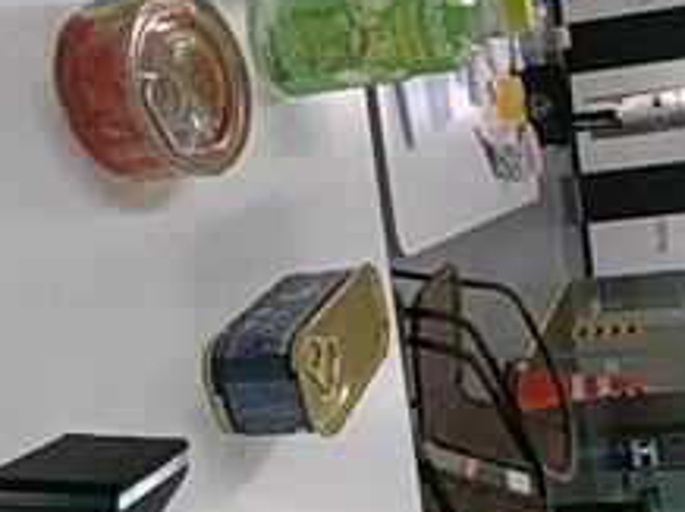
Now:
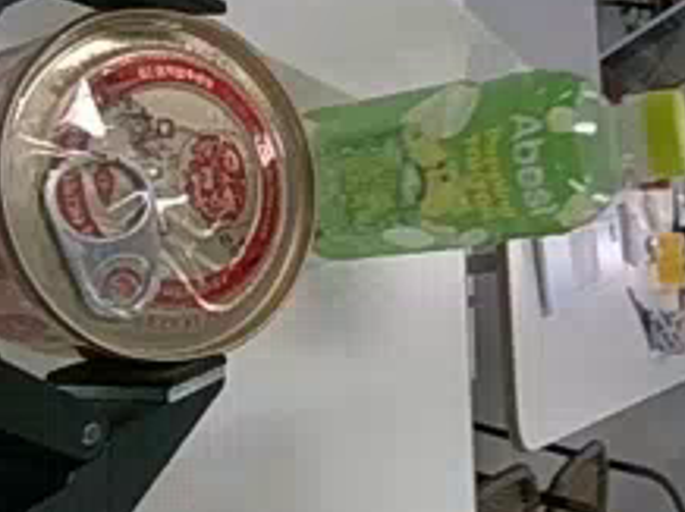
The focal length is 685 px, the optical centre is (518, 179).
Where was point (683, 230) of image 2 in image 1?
[519, 74]
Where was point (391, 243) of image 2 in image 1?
[337, 81]
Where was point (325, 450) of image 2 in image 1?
[302, 223]
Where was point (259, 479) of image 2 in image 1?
[272, 236]
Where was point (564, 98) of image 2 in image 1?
out of view
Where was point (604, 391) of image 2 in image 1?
[461, 211]
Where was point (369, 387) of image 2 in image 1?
[320, 185]
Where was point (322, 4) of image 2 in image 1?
out of view
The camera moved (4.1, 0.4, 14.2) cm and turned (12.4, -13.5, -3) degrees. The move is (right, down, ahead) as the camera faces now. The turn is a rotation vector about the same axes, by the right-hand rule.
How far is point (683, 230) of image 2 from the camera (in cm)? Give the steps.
In image 1: (519, 74)
Lens distortion: small
With the camera's turn undone = (519, 74) rotated by (-12.4, 13.5, 3) degrees = (685, 227)
Disparity in y = 227 - 230 = -3 px, too small to triangulate
Depth by eye ≈ 162.6 cm
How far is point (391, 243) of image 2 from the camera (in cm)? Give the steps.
In image 1: (337, 81)
Lens distortion: small
With the camera's turn undone = (337, 81) rotated by (-12.4, 13.5, 3) degrees = (505, 227)
Disparity in x = 505 - 391 = 114 px
Pixels from centre = 505 - 518 = -13 px
Depth = (focal length * move right - pixels from centre * move ahead) / disparity = (685 * 4.1 - (-13) * 14.2) / 114 = (2808.5 - (-184.6)) / 114 = 2993.1 / 114 = 26.3 cm
